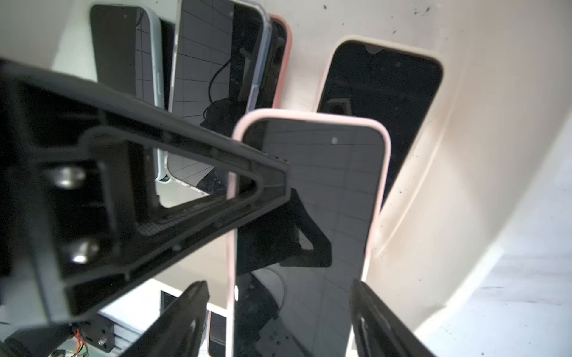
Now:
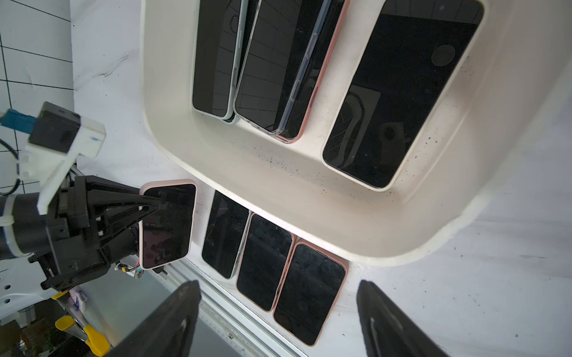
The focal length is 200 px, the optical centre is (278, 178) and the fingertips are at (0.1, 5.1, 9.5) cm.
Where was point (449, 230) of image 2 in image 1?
[438, 323]
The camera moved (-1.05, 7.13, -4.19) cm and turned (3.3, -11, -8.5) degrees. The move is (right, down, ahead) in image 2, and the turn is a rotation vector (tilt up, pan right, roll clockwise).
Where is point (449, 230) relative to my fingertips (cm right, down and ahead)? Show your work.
In image 1: (438, 323)
Lens distortion: small
Without the rotation = (438, 323) rotated by (-3.3, 11, 8.5) degrees = (493, 405)
Shift in y = 405 − 230 = 175 px
Pixels from centre = 405 − 178 = 227 px
Depth = (focal length × move down − pixels from centre × move ahead) / shift = (200 × 7.13 − 227 × (-4.19)) / 175 = (1426 − (-951.13)) / 175 = 2377.13 / 175 = 13.6 cm
Right of the camera ≈ 11.7 cm
Down from the camera ≈ 3.3 cm
From the fingertips = (right, down, depth) − fingertips = (11.7, 3.3, 13.6) − (0.1, 5.1, 9.5) = (11.6, -1.8, 4.1) cm
Would the fingertips close on that exact spot? no
